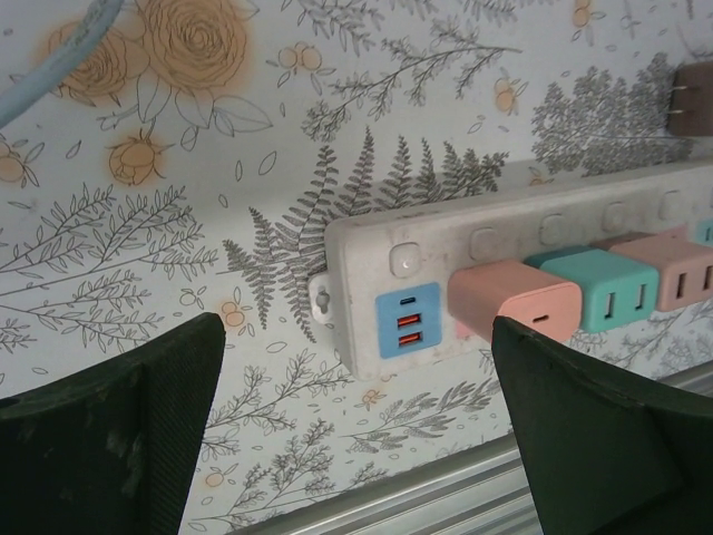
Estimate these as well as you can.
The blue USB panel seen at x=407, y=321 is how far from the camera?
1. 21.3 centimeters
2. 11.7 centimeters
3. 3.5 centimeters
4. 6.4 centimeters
1.
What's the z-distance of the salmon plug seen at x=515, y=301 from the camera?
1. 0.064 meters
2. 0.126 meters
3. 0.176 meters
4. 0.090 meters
3.
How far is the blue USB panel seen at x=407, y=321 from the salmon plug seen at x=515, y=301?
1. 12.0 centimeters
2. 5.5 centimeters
2.
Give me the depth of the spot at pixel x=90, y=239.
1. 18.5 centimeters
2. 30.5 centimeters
1.
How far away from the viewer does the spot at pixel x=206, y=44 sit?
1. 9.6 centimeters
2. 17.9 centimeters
2.
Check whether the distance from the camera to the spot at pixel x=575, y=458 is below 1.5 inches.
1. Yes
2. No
2.
